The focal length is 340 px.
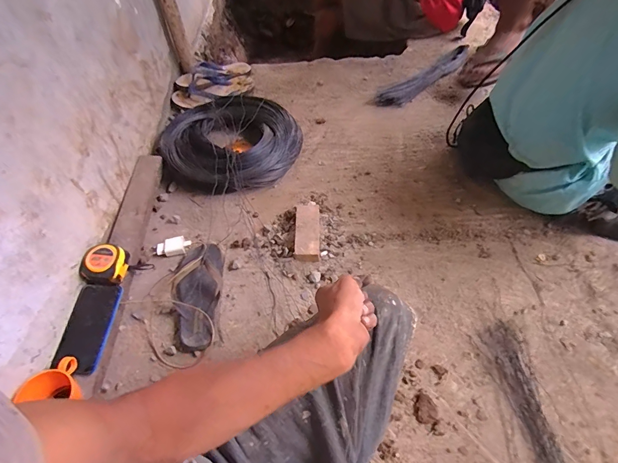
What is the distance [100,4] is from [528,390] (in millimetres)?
1091

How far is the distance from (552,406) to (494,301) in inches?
7.71

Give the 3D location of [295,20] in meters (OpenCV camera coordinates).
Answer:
(-0.065, -1.032, 1.675)

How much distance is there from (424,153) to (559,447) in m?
0.680

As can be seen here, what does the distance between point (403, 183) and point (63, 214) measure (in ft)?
2.420

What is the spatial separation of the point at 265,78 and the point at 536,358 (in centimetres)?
103.5

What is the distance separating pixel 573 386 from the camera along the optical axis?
60.0 centimetres

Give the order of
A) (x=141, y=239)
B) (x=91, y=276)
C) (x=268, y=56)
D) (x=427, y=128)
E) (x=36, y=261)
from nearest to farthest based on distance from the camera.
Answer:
1. (x=36, y=261)
2. (x=91, y=276)
3. (x=141, y=239)
4. (x=427, y=128)
5. (x=268, y=56)

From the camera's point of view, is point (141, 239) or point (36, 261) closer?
point (36, 261)

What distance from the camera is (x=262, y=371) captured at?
32.4cm

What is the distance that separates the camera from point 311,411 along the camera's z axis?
427 millimetres

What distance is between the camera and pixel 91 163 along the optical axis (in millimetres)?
673

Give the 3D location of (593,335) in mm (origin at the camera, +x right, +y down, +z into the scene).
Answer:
(543, 198, 653)

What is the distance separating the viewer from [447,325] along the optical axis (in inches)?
26.61

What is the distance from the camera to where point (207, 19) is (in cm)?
133.9

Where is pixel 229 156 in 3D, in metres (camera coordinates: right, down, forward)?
(-0.194, -0.183, 0.841)

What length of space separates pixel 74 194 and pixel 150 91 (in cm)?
39.9

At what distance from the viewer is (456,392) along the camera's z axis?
60.8 cm

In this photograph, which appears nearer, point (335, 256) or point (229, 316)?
point (229, 316)

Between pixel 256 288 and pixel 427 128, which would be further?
pixel 427 128

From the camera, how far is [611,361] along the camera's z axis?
2.058ft

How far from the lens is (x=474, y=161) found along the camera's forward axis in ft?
2.833

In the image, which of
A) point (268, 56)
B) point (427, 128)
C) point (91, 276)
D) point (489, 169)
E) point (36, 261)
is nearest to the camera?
point (36, 261)
